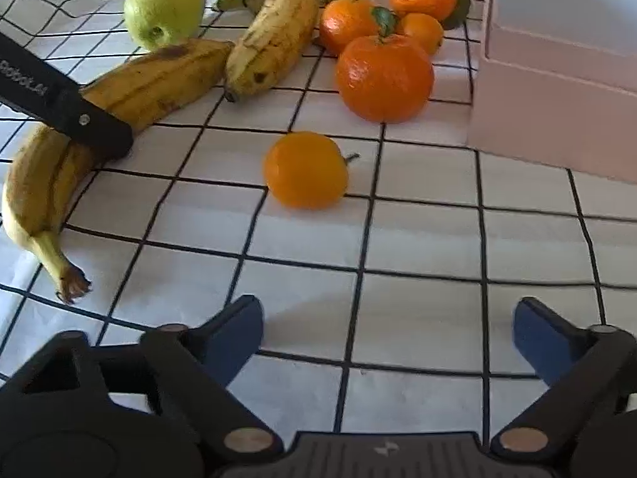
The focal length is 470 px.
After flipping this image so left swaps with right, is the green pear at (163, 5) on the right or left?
Right.
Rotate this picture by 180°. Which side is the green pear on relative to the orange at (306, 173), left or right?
Right.
